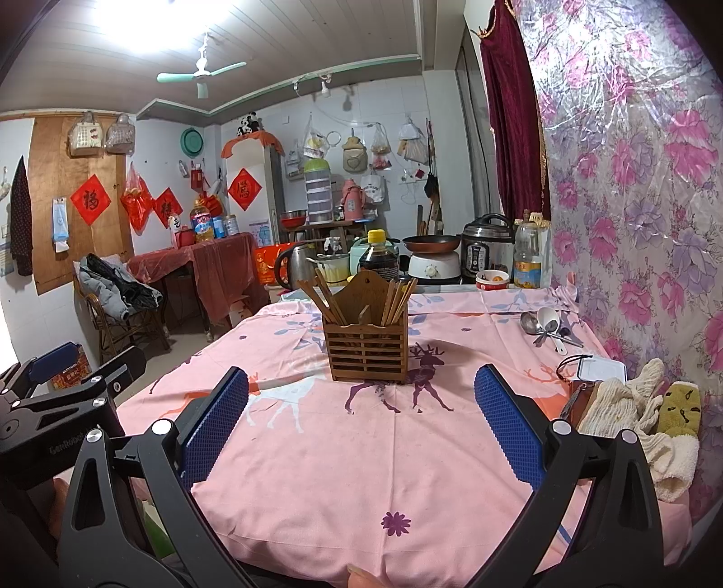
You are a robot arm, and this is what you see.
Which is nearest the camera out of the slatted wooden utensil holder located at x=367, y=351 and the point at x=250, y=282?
Of the slatted wooden utensil holder located at x=367, y=351 and the point at x=250, y=282, the lower depth value goes to the slatted wooden utensil holder located at x=367, y=351.
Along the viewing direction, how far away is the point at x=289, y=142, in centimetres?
Along the camera's viewing axis, the point at x=289, y=142 is 265.3 centimetres out.
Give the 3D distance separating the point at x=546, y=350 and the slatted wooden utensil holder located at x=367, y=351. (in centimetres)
Between the point at x=546, y=350 and the slatted wooden utensil holder located at x=367, y=351, the distance is 38.6 centimetres.
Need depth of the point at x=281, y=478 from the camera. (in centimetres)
The estimated depth of the point at x=281, y=478 from the camera is 29.0 centimetres.
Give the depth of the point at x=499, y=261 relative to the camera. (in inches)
The point at x=499, y=261 lies at roughly 40.6 inches from the camera.
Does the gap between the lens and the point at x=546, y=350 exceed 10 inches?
Yes.
